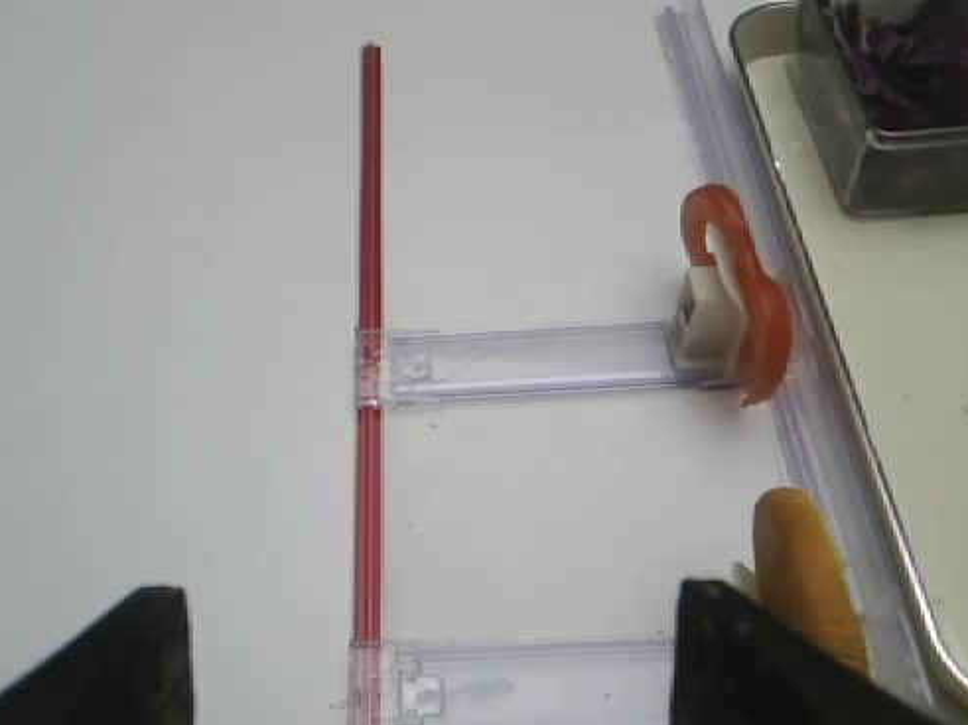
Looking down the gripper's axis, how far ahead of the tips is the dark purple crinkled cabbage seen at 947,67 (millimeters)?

roughly 367 mm

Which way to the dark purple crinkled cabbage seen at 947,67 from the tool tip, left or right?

right

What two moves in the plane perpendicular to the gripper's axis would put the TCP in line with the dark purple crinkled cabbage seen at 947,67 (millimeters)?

240 mm right; 61 mm up

